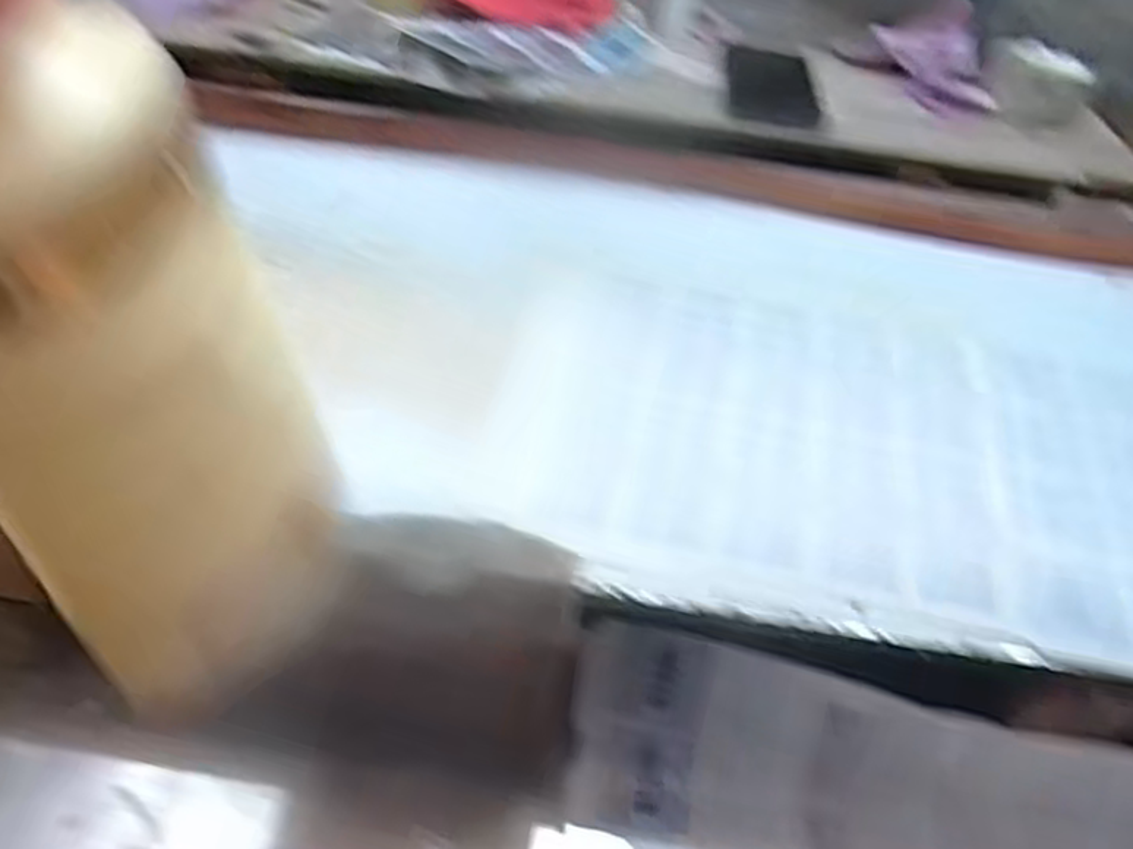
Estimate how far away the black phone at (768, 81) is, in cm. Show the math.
Edges: (726, 94), (817, 95)
True size across the view ~ 7.1 cm
Size in pixels = sqrt((817 - 726)**2 + (95 - 94)**2) = 91 px
Focal length ~ 1030 px
Depth = focal length * true size / size in pixels = 1030 * 7.1 / 91 = 80.4 cm
